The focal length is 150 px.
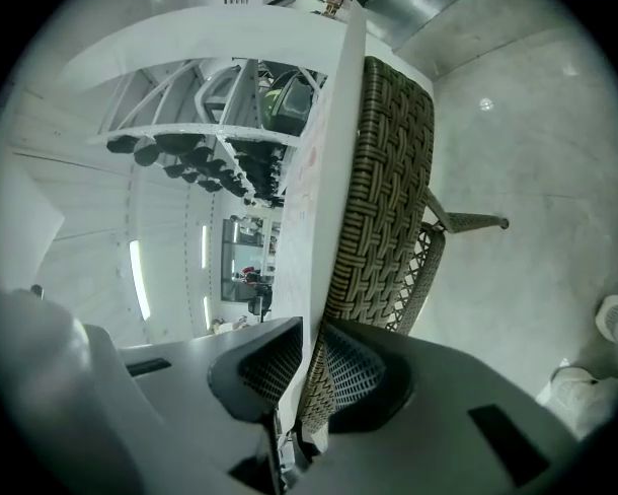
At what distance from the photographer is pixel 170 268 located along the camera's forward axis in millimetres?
2946

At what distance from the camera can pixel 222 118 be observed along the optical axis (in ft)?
1.821

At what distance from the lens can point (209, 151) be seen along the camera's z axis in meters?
0.812

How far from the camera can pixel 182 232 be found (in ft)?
11.106

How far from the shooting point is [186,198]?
3319 mm

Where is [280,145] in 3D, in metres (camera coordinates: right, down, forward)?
(-0.151, -0.527, 0.698)

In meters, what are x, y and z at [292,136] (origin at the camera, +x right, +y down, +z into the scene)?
(-0.082, -0.534, 0.637)

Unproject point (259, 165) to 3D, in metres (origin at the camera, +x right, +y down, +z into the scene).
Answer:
(-0.306, -0.505, 0.858)

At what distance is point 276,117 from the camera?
665mm

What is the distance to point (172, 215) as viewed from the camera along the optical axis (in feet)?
9.312

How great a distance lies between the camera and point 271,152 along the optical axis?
698 mm

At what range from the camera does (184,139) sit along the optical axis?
0.581 metres
